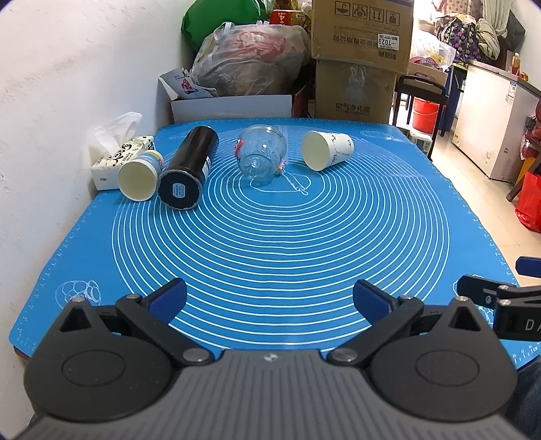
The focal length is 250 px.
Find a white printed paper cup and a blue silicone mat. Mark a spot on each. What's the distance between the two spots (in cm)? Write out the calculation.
White printed paper cup: at (326, 150), depth ~ 39.7 cm
Blue silicone mat: at (271, 237), depth ~ 31.1 cm
Difference in the image plane ~ 16.3 cm
Depth difference = 39.7 - 31.1 = 8.6 cm
Total distance = sqrt(difference in the image plane**2 + depth difference**2) = sqrt(16.3**2 + 8.6**2) = 18.4 cm
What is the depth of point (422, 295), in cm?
23.3
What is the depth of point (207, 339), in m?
0.208
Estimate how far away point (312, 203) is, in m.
0.362
